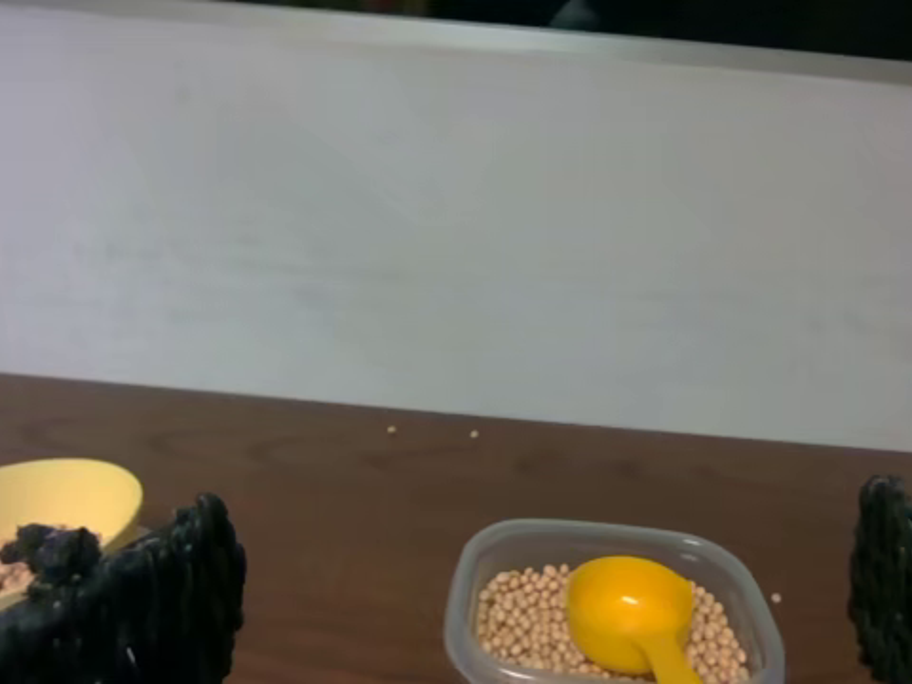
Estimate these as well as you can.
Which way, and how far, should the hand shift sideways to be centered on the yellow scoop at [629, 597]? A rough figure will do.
For the yellow scoop at [629, 597]: 2in to the right.
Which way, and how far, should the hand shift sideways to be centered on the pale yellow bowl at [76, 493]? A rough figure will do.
For the pale yellow bowl at [76, 493]: 10in to the left.
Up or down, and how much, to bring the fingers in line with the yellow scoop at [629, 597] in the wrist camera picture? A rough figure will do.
Offset is 7in down.
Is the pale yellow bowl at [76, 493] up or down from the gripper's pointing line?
To aim directly at the pale yellow bowl at [76, 493], the end effector must shift, in its own frame, down.
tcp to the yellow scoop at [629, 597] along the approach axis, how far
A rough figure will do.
Close to 6in.
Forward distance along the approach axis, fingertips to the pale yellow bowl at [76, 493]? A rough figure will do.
8in more.
